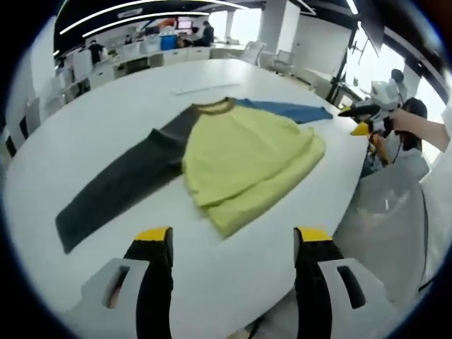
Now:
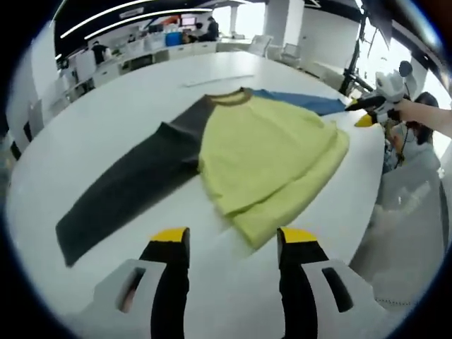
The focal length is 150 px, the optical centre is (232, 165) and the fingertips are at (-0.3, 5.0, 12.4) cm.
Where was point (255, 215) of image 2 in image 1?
[225, 208]
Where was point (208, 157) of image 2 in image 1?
[191, 160]
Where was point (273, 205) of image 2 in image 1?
[242, 201]
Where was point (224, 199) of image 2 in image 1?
[200, 194]
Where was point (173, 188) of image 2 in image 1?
[160, 186]
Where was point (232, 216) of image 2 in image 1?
[206, 209]
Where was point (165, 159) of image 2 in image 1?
[155, 161]
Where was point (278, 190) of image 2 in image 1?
[247, 188]
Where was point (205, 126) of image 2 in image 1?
[190, 133]
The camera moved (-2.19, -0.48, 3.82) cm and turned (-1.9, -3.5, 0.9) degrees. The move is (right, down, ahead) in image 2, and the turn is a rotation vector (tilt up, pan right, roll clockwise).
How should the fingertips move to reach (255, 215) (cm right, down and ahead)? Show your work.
In image 1: (225, 208)
Lens distortion: too large to triangulate
Estimated depth ~ 16.7 cm
Right of the camera ~ 2.7 cm
Down from the camera ~ 5.8 cm
From the fingertips = (right, down, depth) - fingertips = (2.7, 5.8, 16.7) - (-0.3, 5.0, 12.4) = (3.0, 0.8, 4.3) cm
Would closing now pinch that exact spot? no
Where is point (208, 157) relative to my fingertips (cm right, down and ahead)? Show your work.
In image 1: (191, 160)
Lens distortion: small
Corrected for the turn = (191, 160) rotated by (1.9, 3.5, -0.9) degrees = (201, 156)
Parallax in x = 201 - 208 = -7 px, too small to triangulate
Estimated depth ~ 22.2 cm
Right of the camera = (x - centre x) * depth / focal length = (208 - 232) * 22.2 / 150 = -3.6 cm
Down from the camera = (y - centre y) * depth / focal length = (157 - 165) * 22.2 / 150 = -1.2 cm
From the fingertips = (right, down, depth) - fingertips = (-3.6, -1.2, 22.2) - (-0.3, 5.0, 12.4) = (-3.3, -6.2, 9.8) cm
Would closing now pinch that exact spot? no
